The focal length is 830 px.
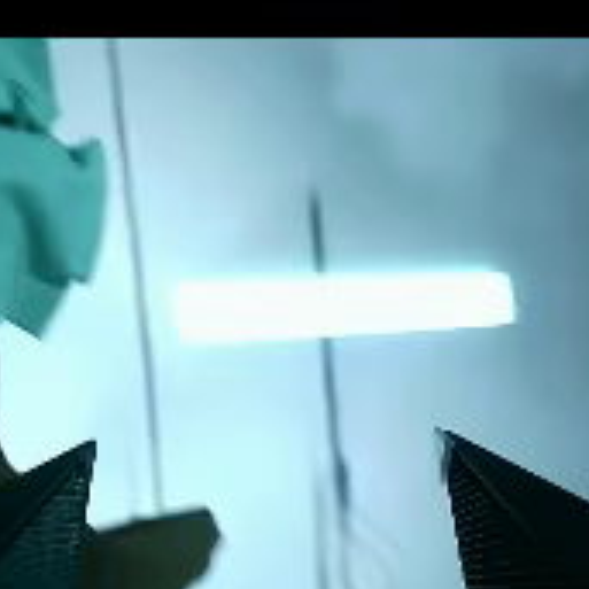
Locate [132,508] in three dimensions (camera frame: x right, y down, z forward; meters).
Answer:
(-0.068, 0.090, 0.344)

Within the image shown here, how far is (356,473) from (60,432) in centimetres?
13.3

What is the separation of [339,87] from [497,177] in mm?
91

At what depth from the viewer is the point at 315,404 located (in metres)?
0.374

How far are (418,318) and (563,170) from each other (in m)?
0.114

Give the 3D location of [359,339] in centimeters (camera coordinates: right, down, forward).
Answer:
(3.0, 2.1, 38.5)

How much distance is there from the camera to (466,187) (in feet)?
1.355

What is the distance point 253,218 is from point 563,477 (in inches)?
7.75

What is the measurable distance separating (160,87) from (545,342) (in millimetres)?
222

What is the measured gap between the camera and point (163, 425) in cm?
35.3

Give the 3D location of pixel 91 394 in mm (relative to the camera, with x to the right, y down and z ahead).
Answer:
(-86, 42, 346)

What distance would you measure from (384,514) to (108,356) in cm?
14.4

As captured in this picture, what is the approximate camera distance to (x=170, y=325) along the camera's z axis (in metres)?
0.360

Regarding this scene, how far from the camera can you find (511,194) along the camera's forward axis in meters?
0.420

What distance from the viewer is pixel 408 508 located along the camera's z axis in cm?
37.9

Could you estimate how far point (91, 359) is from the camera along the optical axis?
1.141 feet

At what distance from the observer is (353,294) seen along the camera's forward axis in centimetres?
38.7

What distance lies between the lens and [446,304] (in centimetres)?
40.0
